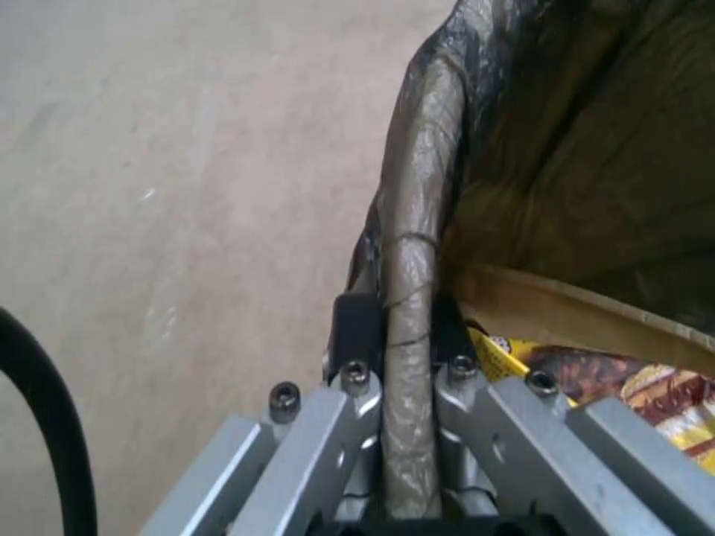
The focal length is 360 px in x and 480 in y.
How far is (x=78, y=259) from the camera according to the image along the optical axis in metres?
0.62

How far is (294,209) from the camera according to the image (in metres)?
0.66

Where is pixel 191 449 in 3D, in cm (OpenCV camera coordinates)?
(-21.4, 17.6, 47.2)

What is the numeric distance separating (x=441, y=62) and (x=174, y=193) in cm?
67.3

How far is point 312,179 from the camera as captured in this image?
0.69 meters

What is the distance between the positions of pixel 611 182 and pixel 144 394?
0.56 metres

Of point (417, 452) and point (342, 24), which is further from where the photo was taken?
point (342, 24)

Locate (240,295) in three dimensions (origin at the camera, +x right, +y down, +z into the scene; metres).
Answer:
(-0.183, 0.031, 0.579)

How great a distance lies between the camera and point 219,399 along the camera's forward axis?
1.649 feet

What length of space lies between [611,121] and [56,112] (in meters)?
1.05

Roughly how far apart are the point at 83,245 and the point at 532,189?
0.72 meters

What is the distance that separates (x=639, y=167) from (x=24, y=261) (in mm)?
846

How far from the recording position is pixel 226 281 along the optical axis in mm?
590

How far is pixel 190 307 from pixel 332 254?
0.23m

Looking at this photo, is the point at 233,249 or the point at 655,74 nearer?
the point at 655,74

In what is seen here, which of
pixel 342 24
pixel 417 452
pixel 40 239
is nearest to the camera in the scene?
pixel 417 452

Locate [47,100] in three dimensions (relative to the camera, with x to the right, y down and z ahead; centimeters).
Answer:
(-71.8, -29.5, 84.0)

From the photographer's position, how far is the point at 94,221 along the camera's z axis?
2.172ft

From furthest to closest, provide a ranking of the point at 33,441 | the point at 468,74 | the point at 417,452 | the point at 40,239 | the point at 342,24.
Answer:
1. the point at 342,24
2. the point at 40,239
3. the point at 33,441
4. the point at 468,74
5. the point at 417,452

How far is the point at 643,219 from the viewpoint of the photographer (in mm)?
198

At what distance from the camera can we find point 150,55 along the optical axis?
90.7 centimetres

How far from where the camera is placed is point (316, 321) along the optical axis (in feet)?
1.82
